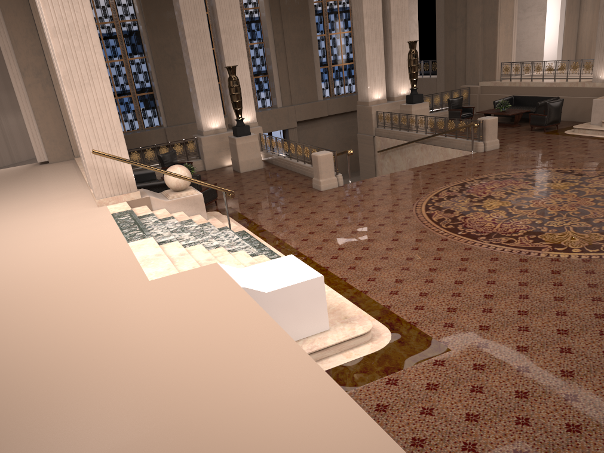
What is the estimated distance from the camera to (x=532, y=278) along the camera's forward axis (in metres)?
6.77

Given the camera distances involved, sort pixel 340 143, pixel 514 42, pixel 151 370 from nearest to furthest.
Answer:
pixel 151 370 < pixel 514 42 < pixel 340 143

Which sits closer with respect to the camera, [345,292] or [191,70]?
[345,292]

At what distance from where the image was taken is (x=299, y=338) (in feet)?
18.6

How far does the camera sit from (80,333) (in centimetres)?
462

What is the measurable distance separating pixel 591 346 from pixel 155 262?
480cm

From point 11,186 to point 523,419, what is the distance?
38.4 ft

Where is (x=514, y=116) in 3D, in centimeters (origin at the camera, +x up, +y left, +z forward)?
(352, -683, 1748)

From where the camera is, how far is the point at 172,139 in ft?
72.4

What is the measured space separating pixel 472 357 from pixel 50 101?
13058 mm

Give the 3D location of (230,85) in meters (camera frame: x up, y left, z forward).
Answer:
(3.80, 1.94, 14.80)

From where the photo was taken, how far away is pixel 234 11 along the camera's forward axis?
51.7 ft

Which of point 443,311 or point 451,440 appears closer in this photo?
point 451,440

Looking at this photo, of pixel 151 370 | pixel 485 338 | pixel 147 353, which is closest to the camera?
pixel 151 370

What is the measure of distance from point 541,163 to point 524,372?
8.51m

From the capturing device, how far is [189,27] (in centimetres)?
1531

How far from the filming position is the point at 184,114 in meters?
22.4

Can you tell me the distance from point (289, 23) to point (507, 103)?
10.6m

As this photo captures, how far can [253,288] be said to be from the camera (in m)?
5.31

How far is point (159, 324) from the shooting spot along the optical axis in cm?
462

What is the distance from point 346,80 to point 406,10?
26.0 feet

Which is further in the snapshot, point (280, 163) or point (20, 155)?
point (20, 155)

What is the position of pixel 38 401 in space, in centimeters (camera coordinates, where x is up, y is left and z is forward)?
(-126, 190, 367)
